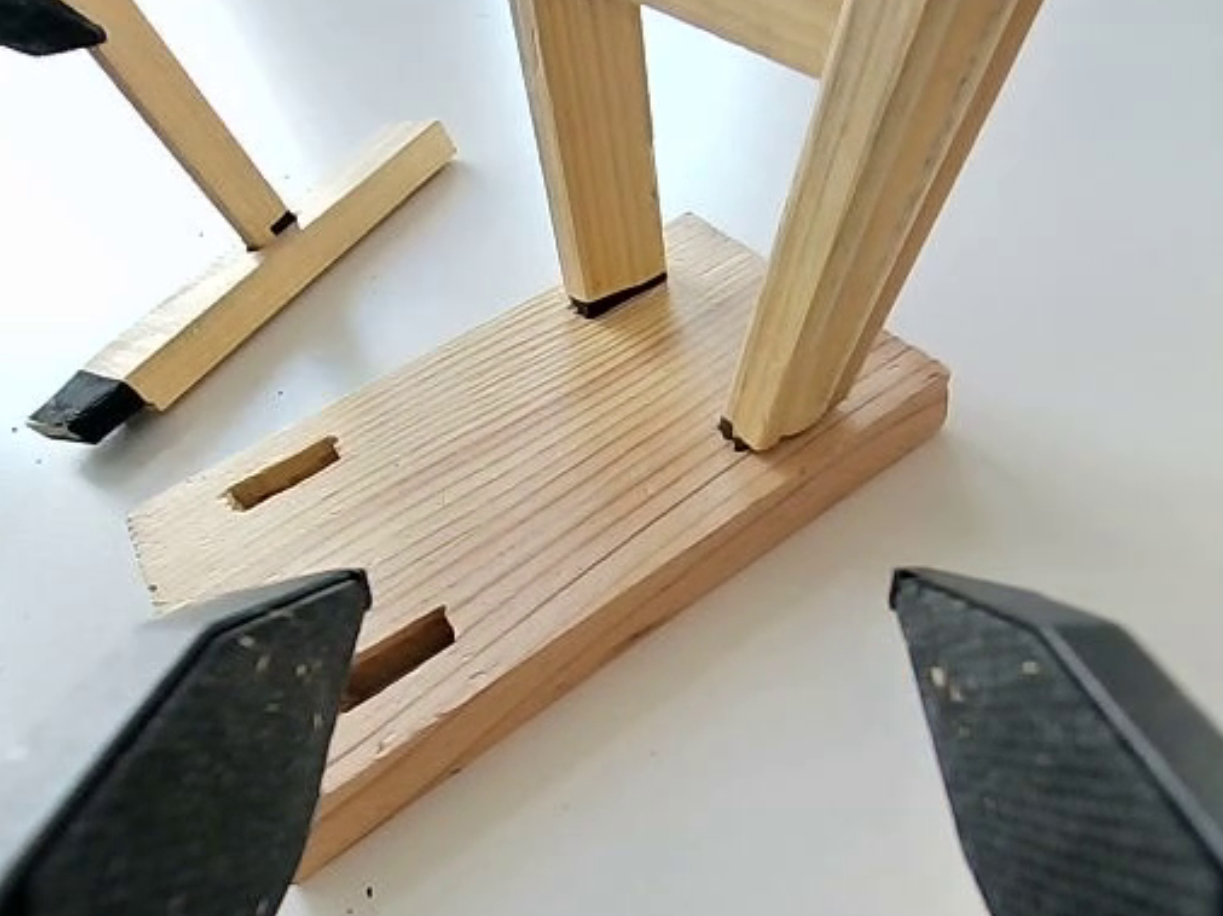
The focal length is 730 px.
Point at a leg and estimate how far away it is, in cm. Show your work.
Location: (581, 37)
Edges: (535, 123), (647, 102)
Apparent size = √((647 - 535)² + (123 - 102)²) = 114 px
Real size ≈ 3.5 cm
Distance = focal length × real size / apparent size = 730 × 3.5 / 114 = 22.4 cm
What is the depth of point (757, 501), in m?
0.20
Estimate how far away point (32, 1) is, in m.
0.24
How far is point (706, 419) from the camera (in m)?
0.22
